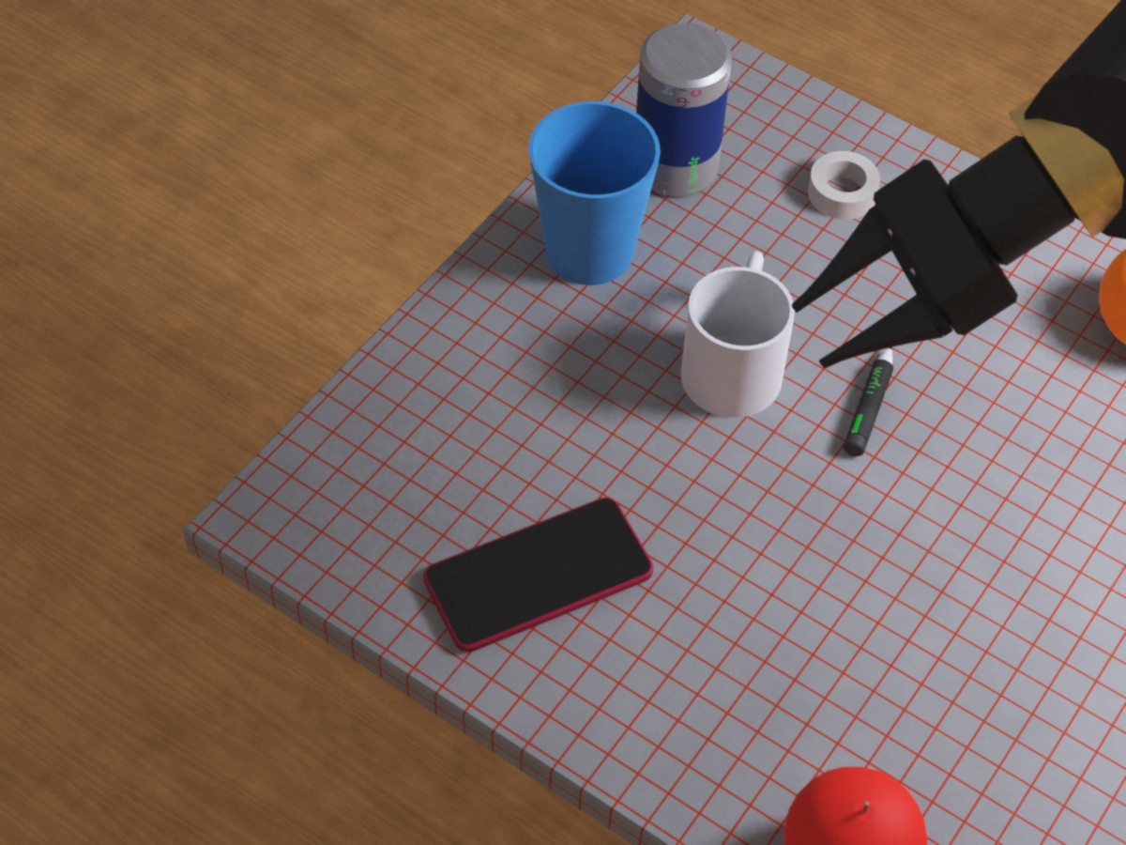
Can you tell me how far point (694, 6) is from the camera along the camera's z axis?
269.4cm

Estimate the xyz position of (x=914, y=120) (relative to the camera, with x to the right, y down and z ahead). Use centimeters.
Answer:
(45.9, -39.4, 257.7)

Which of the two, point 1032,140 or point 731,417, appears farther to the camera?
point 731,417

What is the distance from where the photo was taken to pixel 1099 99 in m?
0.987

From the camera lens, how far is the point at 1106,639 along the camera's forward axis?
4.204 feet

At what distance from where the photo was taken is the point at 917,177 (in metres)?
1.080

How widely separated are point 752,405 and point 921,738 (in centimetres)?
26.5

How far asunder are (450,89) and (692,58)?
1221 millimetres

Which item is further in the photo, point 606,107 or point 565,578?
point 606,107

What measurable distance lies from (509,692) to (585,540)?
0.120 meters

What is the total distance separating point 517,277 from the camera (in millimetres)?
1447

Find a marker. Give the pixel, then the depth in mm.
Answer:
(869, 405), 1368 mm

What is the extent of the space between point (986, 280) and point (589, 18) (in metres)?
1.728

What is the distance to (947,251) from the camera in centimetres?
104.1

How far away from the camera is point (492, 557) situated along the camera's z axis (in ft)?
4.261

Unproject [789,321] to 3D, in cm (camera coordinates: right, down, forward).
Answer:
(15.3, -6.8, 132.9)

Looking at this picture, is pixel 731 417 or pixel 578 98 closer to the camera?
pixel 731 417

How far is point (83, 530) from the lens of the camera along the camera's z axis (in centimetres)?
218.9
